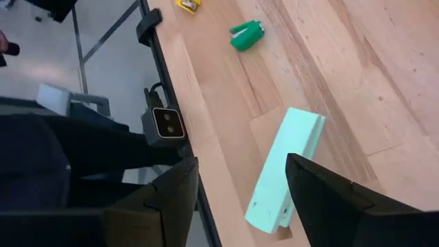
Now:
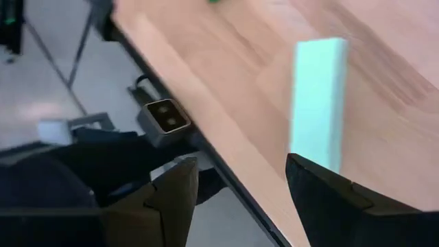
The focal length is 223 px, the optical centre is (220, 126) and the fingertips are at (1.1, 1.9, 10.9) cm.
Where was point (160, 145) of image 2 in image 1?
[154, 146]
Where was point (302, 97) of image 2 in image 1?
[279, 148]
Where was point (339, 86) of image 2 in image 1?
[310, 148]
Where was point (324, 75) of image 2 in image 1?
[300, 138]
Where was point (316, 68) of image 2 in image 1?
[296, 131]
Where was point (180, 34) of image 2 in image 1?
[204, 64]
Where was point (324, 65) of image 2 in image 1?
[302, 130]
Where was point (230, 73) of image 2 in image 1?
[232, 109]
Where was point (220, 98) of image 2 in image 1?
[217, 125]
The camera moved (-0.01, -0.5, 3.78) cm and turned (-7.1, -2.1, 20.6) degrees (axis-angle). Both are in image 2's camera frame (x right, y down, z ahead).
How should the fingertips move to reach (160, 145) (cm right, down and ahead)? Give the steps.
Same point in image 1: (154, 146)
Lens distortion: small
Without the rotation = (154, 146) rotated by (7.1, 2.1, -20.6) degrees = (169, 139)
Shift in x = 169 - 160 = 9 px, too small to triangulate
Estimated depth ≈ 24.4 cm
Right of the camera = (x - centre x) * depth / focal length = (160 - 220) * 24.4 / 223 = -6.6 cm
Down from the camera = (y - centre y) * depth / focal length = (145 - 126) * 24.4 / 223 = 2.1 cm
Offset = (right, down, depth) - fingertips = (-6.6, 2.1, 24.4) - (1.1, 1.9, 10.9) = (-7.7, 0.2, 13.5) cm
Is that point where the fingertips would close? no
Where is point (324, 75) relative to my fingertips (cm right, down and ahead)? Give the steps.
Same point in image 1: (300, 138)
Lens distortion: small
Without the rotation = (300, 138) rotated by (7.1, 2.1, -20.6) degrees = (304, 80)
Shift in x = 304 - 324 = -20 px
Pixels from centre = 304 - 220 = 84 px
Depth = (focal length * move right - pixels from centre * move ahead) / shift = (223 * (-0.01) - 84 * 3.78) / (-20) = (-2.23 - 317.52) / (-20) = -319.75 / (-20) = 16.0 cm
Right of the camera = (x - centre x) * depth / focal length = (324 - 220) * 16.0 / 223 = 7.5 cm
Down from the camera = (y - centre y) * depth / focal length = (75 - 126) * 16.0 / 223 = -3.7 cm
Offset = (right, down, depth) - fingertips = (7.5, -3.7, 16.0) - (1.1, 1.9, 10.9) = (6.4, -5.6, 5.1) cm
Is that point where the fingertips would close? no
